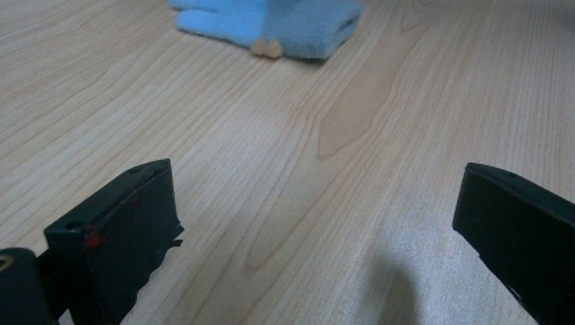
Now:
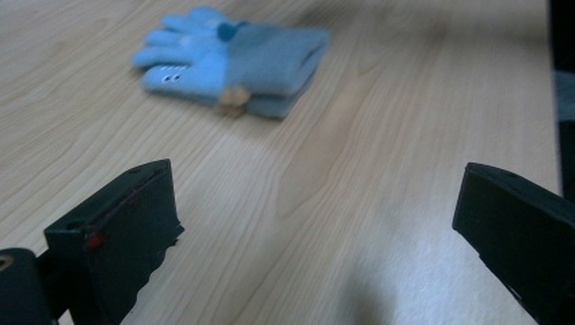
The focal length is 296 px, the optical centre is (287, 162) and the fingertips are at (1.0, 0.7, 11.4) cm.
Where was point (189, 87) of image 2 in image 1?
[223, 34]
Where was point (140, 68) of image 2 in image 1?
[175, 8]
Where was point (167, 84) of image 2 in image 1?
[200, 28]
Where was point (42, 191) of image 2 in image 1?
[72, 115]
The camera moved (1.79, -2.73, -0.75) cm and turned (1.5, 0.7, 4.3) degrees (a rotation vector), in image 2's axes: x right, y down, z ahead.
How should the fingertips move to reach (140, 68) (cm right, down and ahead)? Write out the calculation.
Match in image 1: (175, 8)
Lens distortion: small
With the camera's turn undone = (175, 8) rotated by (-1.5, -0.7, -4.3) degrees = (161, 26)
Shift in y = 26 - 68 = -42 px
Pixels from centre = 26 - 162 = -136 px
Depth = (focal length · move down - pixels from centre · move ahead) / shift = (296 · (-2.73) - (-136) · (-0.75)) / (-42) = (-808.08 - 102) / (-42) = -910.08 / (-42) = 21.7 cm
Right of the camera ≈ -10.9 cm
Down from the camera ≈ -7.0 cm
Offset = (right, down, depth) - fingertips = (-10.9, -7.0, 21.7) - (1.0, 0.7, 11.4) = (-11.9, -7.7, 10.3) cm
Between the fingers? no
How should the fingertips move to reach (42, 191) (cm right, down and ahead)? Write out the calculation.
Match in image 1: (72, 115)
Lens distortion: small
With the camera's turn undone = (72, 115) rotated by (-1.5, -0.7, -4.3) degrees = (64, 139)
Shift in y = 139 - 191 = -52 px
Pixels from centre = 139 - 162 = -23 px
Depth = (focal length · move down - pixels from centre · move ahead) / shift = (296 · (-2.73) - (-23) · (-0.75)) / (-52) = (-808.08 - 17.25) / (-52) = -825.33 / (-52) = 15.9 cm
Right of the camera = (x - centre x) · depth / focal length = (42 - 287) · 15.9 / 296 = -13.2 cm
Down from the camera = (y - centre y) · depth / focal length = (191 - 162) · 15.9 / 296 = 1.6 cm
Offset = (right, down, depth) - fingertips = (-13.2, 1.6, 15.9) - (1.0, 0.7, 11.4) = (-14.2, 0.9, 4.5) cm
Between the fingers? no
